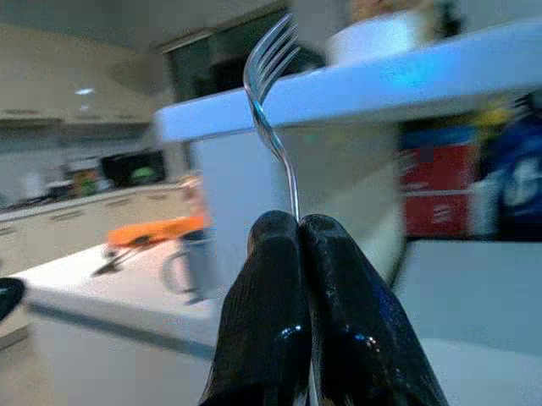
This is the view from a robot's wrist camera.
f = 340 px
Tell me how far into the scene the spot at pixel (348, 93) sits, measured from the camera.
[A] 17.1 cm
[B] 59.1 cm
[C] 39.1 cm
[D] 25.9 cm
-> D
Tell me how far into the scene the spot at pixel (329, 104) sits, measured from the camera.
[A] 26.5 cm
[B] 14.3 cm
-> A
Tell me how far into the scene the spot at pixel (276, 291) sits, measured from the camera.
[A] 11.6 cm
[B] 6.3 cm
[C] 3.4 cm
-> B
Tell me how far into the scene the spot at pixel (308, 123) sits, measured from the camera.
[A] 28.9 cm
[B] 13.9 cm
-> A
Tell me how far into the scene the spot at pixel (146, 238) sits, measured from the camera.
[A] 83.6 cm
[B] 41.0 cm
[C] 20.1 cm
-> A
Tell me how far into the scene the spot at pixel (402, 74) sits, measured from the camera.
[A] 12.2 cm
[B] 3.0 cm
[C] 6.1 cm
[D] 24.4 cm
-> D
